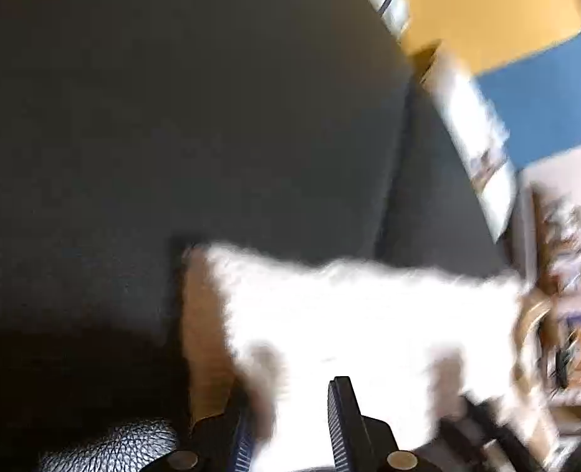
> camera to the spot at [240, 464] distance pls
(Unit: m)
0.081 m
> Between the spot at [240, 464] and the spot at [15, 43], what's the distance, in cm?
14.3 cm
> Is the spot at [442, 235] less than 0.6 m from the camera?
yes
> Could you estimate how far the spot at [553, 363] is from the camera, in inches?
63.0 in
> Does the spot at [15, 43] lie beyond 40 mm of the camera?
yes
